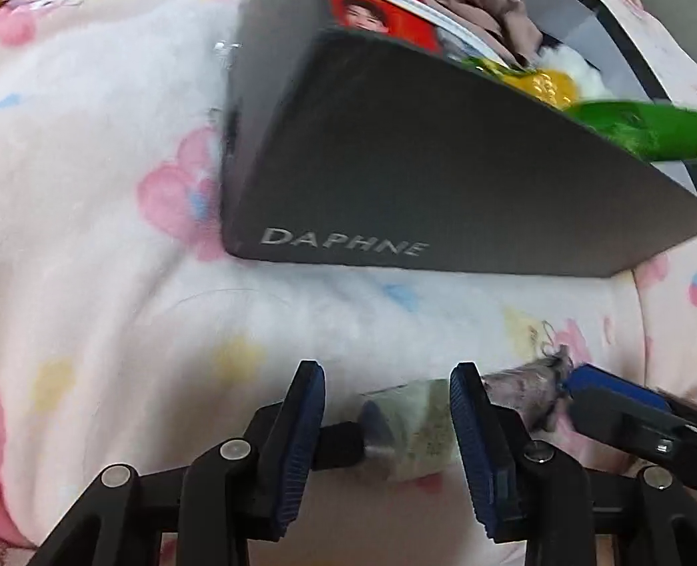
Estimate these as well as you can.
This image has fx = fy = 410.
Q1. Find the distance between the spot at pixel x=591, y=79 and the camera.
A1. 18.0 centimetres.

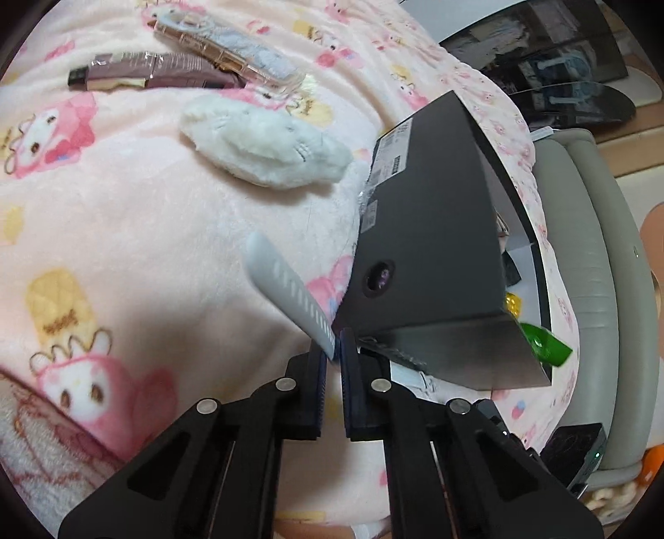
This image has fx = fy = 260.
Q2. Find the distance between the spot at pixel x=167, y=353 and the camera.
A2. 9.1 centimetres.

